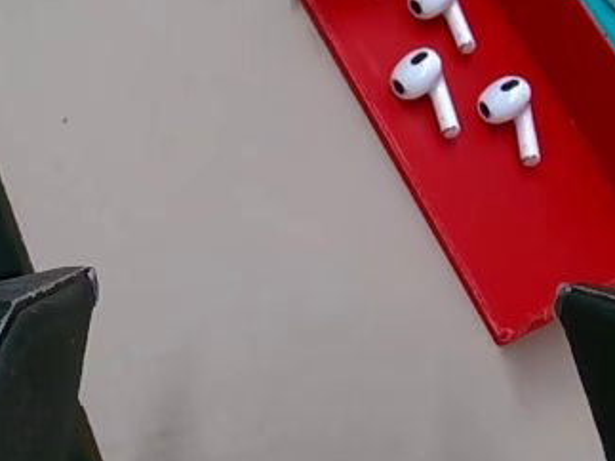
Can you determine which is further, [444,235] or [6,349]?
[444,235]

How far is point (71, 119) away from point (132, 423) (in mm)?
94

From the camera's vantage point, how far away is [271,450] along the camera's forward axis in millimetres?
197

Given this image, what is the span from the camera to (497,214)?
0.805ft

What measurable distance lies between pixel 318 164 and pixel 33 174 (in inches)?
3.39

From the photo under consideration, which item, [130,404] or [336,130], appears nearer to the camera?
[130,404]

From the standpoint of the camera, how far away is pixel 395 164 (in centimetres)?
24.5

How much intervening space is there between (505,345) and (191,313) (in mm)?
94

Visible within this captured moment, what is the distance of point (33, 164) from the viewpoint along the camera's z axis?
0.216 meters

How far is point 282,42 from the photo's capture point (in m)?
0.254

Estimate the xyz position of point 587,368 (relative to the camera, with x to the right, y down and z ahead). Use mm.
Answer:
(37, 18, 100)

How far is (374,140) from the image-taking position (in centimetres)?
24.7

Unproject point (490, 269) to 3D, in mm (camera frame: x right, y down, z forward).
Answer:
(57, 12, 236)

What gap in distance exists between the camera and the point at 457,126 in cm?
24.9

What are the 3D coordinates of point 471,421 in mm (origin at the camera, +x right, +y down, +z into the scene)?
(46, 54, 214)

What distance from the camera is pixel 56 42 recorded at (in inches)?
9.22

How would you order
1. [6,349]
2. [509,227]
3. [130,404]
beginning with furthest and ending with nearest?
1. [509,227]
2. [130,404]
3. [6,349]

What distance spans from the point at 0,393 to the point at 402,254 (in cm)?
17.5

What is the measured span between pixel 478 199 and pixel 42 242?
0.136 meters

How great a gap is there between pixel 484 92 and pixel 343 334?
3.96 inches

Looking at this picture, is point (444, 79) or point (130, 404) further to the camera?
point (444, 79)

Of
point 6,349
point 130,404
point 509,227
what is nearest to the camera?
point 6,349

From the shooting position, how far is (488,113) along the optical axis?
0.847 ft
